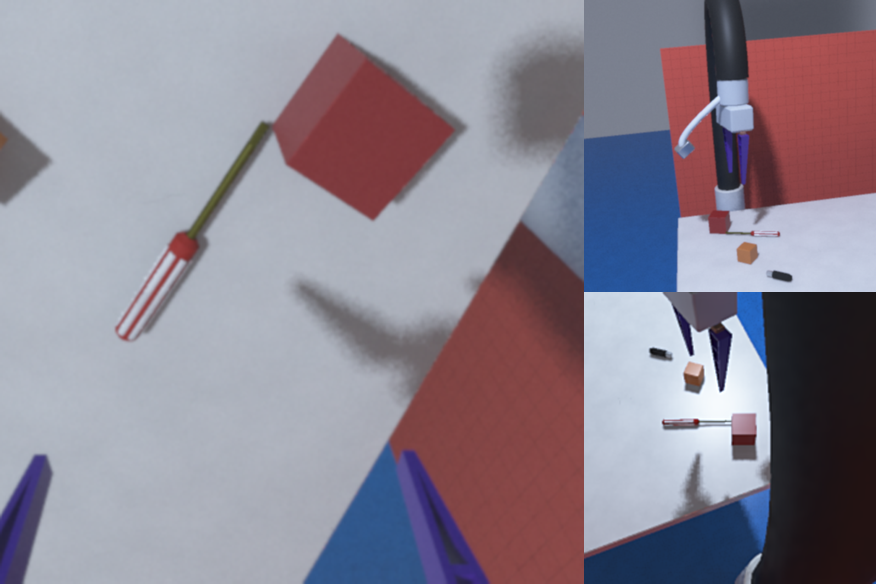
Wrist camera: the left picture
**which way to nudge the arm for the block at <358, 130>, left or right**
Hmm, right.

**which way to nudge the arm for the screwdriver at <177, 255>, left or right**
Hmm, left.

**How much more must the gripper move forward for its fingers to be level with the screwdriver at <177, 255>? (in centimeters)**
The screwdriver at <177, 255>: 13.4 cm.

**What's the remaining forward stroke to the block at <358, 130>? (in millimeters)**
Approximately 109 mm.

